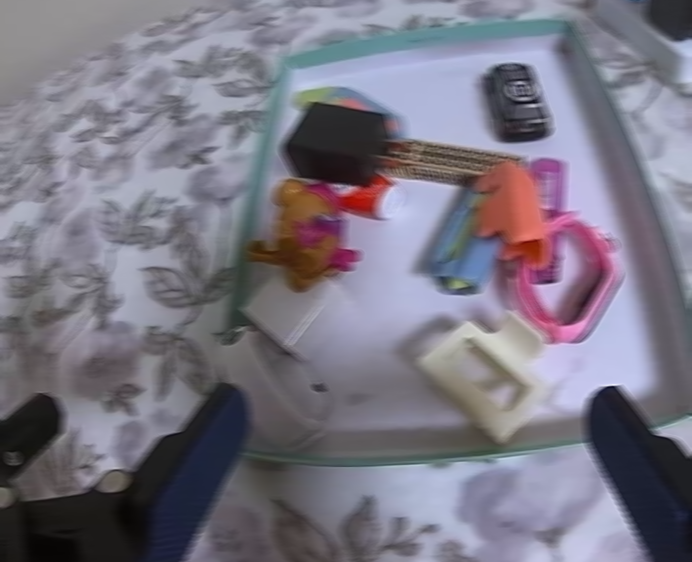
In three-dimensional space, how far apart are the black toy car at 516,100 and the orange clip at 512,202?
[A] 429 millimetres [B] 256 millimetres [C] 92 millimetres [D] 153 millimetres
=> C
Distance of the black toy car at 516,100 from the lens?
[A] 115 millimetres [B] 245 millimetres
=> B
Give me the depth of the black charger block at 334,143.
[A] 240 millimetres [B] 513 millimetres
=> A
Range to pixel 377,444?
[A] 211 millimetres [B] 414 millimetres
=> A
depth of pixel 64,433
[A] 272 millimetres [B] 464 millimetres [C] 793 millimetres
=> A
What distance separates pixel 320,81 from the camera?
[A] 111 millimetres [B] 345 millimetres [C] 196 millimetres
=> B
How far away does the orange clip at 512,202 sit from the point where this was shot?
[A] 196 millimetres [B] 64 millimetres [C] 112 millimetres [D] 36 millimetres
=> A
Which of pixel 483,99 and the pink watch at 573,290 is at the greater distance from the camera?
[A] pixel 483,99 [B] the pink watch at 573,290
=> A
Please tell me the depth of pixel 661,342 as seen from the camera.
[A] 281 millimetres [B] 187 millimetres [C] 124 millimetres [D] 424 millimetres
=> B
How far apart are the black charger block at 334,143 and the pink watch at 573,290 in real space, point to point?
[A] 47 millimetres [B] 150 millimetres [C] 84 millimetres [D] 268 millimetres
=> B
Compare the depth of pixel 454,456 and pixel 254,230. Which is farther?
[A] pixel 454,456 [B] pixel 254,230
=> B
